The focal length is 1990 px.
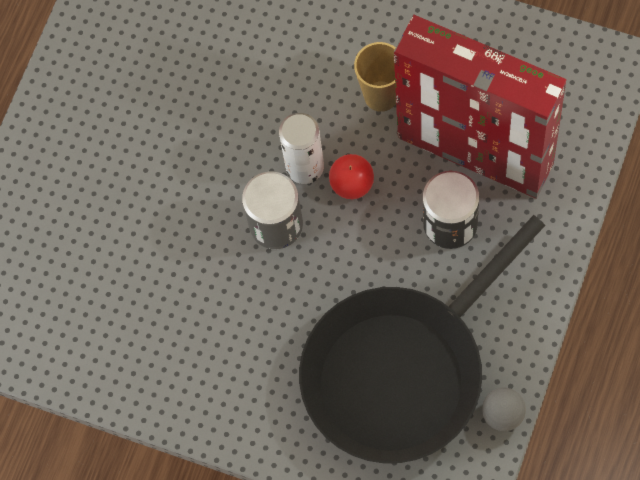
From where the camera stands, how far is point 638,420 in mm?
3432

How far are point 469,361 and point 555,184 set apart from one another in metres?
0.287

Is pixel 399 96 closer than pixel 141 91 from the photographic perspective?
Yes

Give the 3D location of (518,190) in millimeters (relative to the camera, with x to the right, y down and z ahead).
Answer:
(272, -68, 2727)

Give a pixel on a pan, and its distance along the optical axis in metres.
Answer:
(398, 366), 2.652 metres

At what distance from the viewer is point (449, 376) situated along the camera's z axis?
2644mm

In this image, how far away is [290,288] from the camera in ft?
8.862

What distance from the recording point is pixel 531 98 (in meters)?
2.465

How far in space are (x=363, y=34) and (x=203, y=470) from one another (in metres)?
0.965

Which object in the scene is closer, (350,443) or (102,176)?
(350,443)

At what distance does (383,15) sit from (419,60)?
354 millimetres

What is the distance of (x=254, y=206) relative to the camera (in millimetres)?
2626

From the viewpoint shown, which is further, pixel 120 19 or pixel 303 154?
pixel 120 19

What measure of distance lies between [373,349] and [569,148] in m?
0.394

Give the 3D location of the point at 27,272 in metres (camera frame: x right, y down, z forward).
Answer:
(-0.400, 0.045, 2.730)

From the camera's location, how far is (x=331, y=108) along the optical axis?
109.71 inches

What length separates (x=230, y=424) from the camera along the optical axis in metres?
2.642

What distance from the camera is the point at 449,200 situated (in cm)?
261.4
